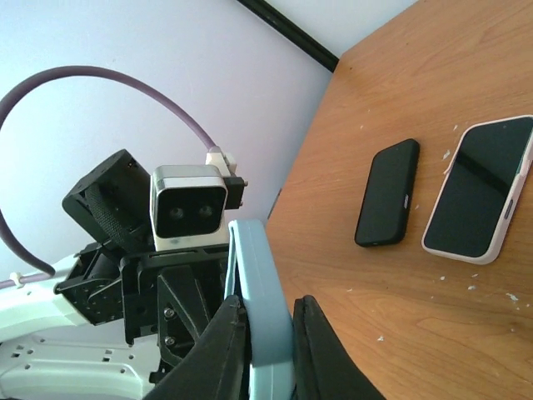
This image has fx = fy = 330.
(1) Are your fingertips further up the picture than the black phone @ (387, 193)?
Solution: No.
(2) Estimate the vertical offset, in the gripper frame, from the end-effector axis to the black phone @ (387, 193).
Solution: 117 mm down.
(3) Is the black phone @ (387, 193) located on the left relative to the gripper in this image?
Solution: No.
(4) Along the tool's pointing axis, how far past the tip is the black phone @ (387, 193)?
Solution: 309 mm.
